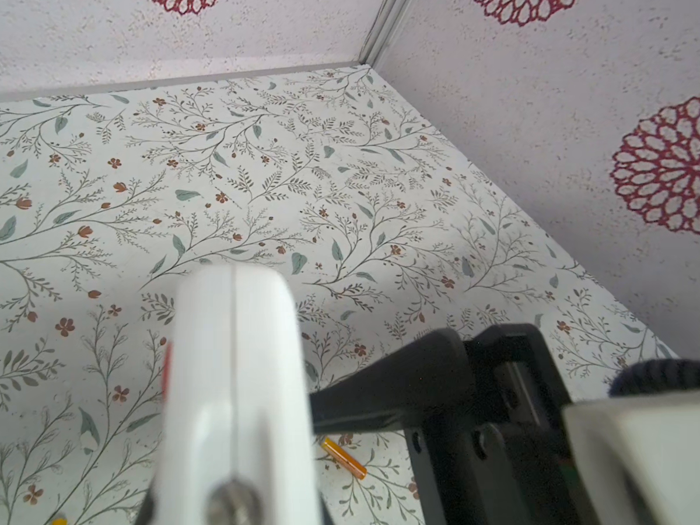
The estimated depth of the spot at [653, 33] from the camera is 64.7 centimetres.
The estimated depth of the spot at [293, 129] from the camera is 62.5 centimetres.
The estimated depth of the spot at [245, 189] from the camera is 50.7 centimetres.
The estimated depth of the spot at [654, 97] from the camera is 67.2 centimetres.
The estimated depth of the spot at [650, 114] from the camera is 67.9 centimetres.
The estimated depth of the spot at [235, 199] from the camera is 48.8 centimetres.
